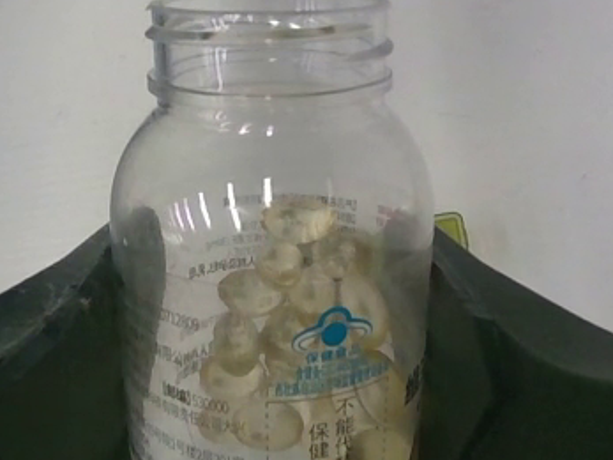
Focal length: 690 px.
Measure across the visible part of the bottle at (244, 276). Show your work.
Real span ≈ 4.7 cm
Opposite edges: (122, 276), (428, 276)
Apparent span = 428 - 122 = 306 px
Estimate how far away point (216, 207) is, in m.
0.090
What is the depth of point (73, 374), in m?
0.088
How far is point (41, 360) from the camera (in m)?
0.077
